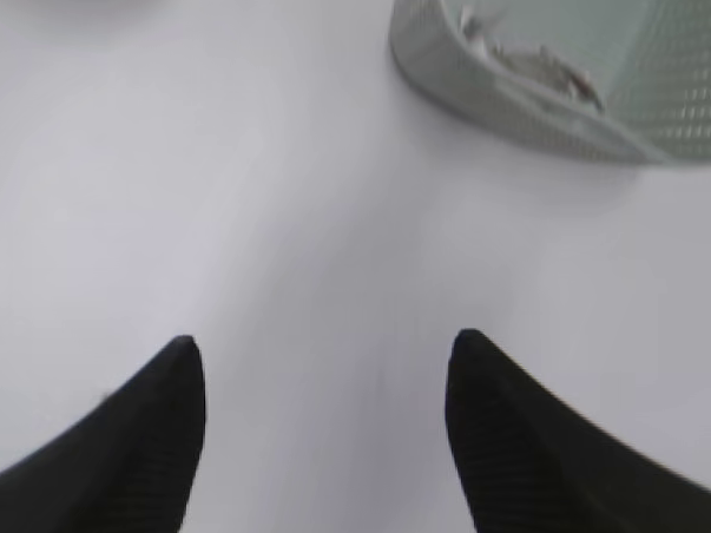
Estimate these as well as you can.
**How far above or below the gripper's pointing line does the basket at column 511, row 103 sit in the in-hand camera, in cm? Leave out the unit. Count down as positive.**
-3.4

**How far is the basket at column 511, row 103 laterally from where the fingertips are, in cm? Leave out the unit. Use signs: + is right.**
7.2

**Would moving the gripper 30 centimeters in its pointing direction leave it still before the basket at column 511, row 103?**
No.

